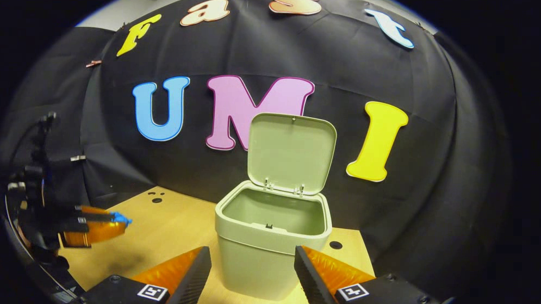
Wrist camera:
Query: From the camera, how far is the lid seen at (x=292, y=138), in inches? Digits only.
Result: 14.0
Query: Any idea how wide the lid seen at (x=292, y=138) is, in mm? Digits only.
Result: 188
